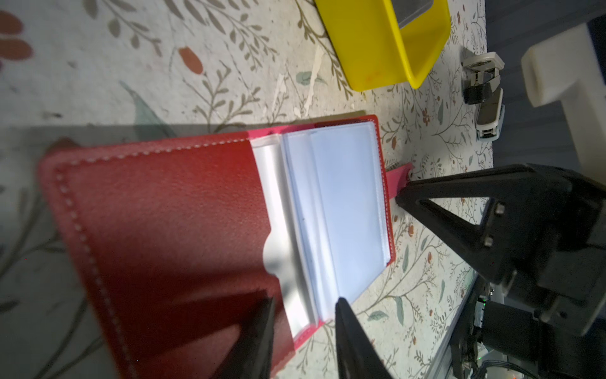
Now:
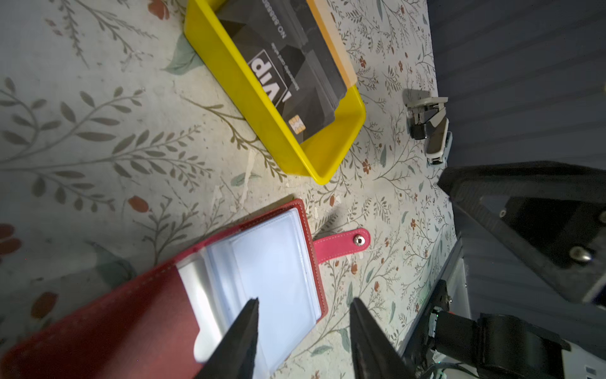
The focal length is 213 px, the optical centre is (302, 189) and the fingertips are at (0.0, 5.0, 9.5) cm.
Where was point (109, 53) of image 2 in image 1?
out of view
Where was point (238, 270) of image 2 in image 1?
[316, 173]
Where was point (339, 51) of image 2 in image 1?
out of view
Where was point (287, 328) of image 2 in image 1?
[360, 263]
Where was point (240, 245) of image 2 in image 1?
[320, 141]
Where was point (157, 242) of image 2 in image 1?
[211, 120]
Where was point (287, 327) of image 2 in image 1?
[359, 263]
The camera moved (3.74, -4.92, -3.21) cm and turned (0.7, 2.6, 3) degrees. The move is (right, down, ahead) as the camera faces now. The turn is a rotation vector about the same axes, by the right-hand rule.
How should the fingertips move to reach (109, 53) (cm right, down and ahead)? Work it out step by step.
Match in image 1: out of view, so can't triangulate
Depth by eye ~ 10.5 cm
Right of the camera ~ -9.6 cm
Down from the camera ~ -6.3 cm
From the fingertips = (right, down, depth) - fingertips = (-9.6, -6.3, 10.5) - (0.0, 5.0, 9.5) = (-9.6, -11.3, 1.0) cm
Between the fingers? no
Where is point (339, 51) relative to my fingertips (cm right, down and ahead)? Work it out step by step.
Match in image 1: out of view, so can't triangulate
Depth by eye ~ 15.8 cm
Right of the camera ~ 2.8 cm
Down from the camera ~ -9.6 cm
From the fingertips = (right, down, depth) - fingertips = (2.8, -9.6, 15.8) - (0.0, 5.0, 9.5) = (2.8, -14.6, 6.3) cm
Between the fingers? no
